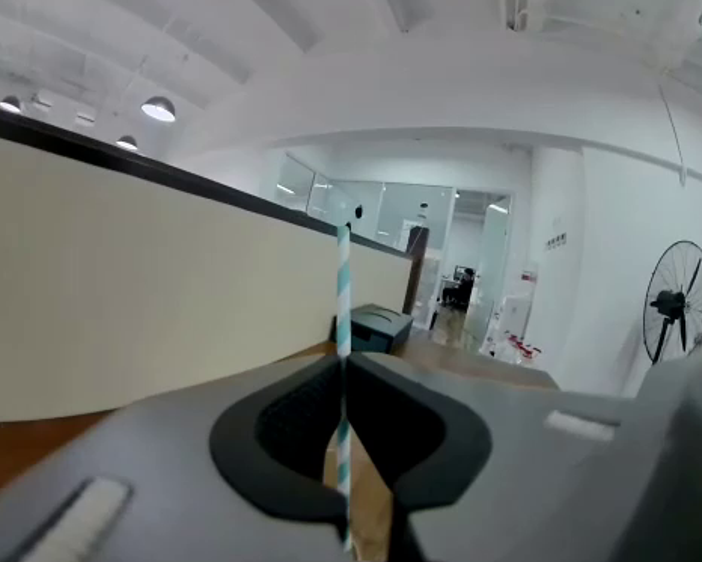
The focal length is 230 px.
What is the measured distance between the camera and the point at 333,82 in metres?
2.141

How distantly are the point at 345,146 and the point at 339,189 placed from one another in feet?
2.966

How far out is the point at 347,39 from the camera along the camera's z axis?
2034 millimetres

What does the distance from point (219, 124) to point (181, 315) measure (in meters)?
4.807

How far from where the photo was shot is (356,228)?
4.419m

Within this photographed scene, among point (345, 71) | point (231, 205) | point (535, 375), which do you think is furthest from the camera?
point (345, 71)

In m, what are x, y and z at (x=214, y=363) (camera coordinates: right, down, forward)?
(-0.194, 0.125, 0.297)

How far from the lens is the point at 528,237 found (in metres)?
2.920

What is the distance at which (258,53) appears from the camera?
7.464 ft

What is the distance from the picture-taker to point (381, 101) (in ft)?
6.160

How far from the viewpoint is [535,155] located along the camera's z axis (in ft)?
8.734

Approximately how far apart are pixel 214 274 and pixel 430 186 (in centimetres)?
411.4

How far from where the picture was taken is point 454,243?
15.974 feet

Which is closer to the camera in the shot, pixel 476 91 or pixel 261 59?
pixel 476 91

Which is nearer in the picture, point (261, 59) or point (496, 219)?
point (261, 59)

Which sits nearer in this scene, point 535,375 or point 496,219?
point 535,375

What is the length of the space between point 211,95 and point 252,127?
176.9 cm

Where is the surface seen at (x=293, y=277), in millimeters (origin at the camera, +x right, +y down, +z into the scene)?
(-106, -4, 410)

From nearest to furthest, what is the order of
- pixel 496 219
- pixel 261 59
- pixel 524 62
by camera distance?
1. pixel 524 62
2. pixel 261 59
3. pixel 496 219

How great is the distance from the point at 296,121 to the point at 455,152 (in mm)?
2685

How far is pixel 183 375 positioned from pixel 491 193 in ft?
13.775

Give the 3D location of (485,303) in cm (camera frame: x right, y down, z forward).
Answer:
(227.8, 43.7, 358.0)

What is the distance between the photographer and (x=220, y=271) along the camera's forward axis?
27.6 cm
